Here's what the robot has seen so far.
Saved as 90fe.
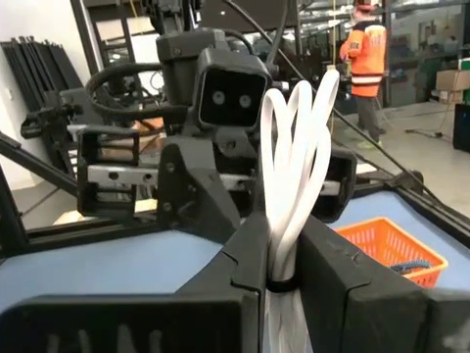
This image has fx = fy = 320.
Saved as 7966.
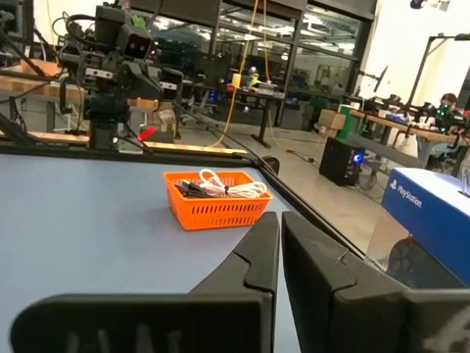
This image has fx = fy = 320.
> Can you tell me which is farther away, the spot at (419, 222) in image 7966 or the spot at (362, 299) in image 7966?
The spot at (419, 222) in image 7966.
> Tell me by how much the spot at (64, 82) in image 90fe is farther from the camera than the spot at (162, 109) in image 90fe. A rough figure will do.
About 379 cm.
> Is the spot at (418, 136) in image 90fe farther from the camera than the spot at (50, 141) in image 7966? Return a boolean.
True
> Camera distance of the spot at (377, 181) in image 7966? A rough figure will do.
About 355 cm.
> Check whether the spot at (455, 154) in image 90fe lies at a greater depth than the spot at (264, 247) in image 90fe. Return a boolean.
True
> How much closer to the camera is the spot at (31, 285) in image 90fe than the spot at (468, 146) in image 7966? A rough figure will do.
222 cm.
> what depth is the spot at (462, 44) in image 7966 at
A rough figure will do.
About 353 cm.
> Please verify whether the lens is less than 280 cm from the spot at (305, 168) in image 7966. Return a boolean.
False
